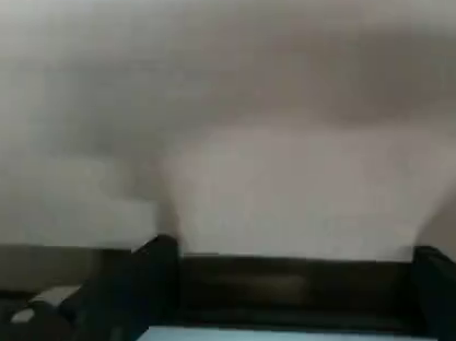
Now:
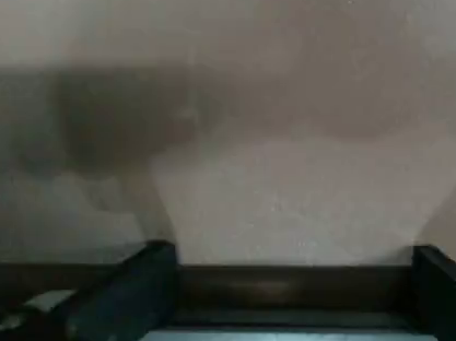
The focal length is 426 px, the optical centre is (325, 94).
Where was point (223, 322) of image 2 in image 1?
moved
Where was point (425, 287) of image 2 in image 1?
on the gripper
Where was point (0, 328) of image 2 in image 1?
on the gripper
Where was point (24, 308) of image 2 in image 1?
on the gripper
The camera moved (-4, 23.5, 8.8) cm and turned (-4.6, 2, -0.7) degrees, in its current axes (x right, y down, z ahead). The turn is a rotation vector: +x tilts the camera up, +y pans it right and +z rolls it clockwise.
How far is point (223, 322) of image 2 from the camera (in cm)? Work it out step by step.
Same point in image 1: it moved, so can't triangulate
Estimated depth ≈ 12.9 cm
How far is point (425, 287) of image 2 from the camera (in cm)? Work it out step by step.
Same point in image 1: it moves with the camera, so can't triangulate
Estimated depth ≈ 12.6 cm
